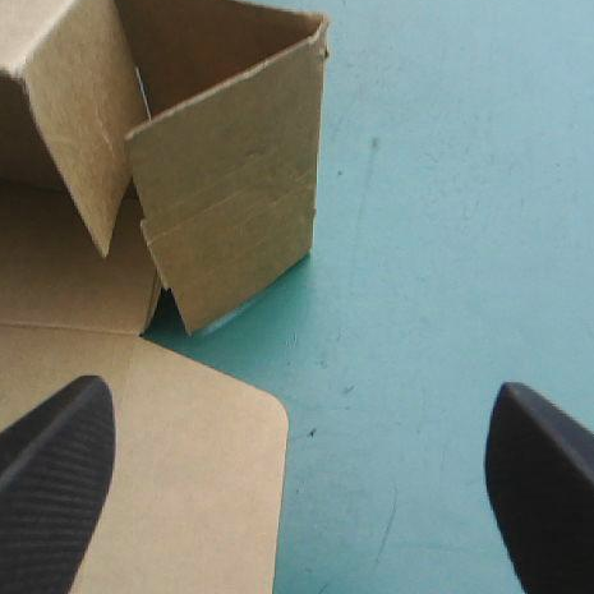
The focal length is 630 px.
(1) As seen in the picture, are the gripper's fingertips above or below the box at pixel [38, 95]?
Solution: Below.
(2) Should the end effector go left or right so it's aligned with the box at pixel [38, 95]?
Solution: Left.
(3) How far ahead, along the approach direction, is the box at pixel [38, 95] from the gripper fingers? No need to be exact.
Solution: 15 cm.
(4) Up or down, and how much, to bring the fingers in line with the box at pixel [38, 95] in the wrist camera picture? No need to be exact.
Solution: Up 5 cm.
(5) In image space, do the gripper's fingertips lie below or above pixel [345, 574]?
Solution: Above.
